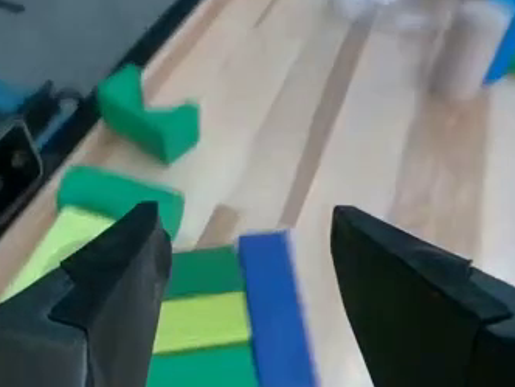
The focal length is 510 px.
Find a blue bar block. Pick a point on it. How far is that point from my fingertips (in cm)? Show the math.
Where the fingertips would meet: pixel (253, 224), depth ~ 10.9 cm
Blue bar block: pixel (281, 350), depth ~ 20.7 cm
Forward = object depth - fingertip depth = 20.7 - 10.9 = 9.8 cm
Right of the fingertips ~ 2.1 cm
Down from the fingertips ~ 6.9 cm
Distance = sqrt(forward**2 + right**2 + down**2) = sqrt(9.8**2 + 2.1**2 + 6.9**2) = 12.2 cm
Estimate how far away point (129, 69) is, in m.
0.32
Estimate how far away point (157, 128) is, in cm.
28.4
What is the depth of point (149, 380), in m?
0.20
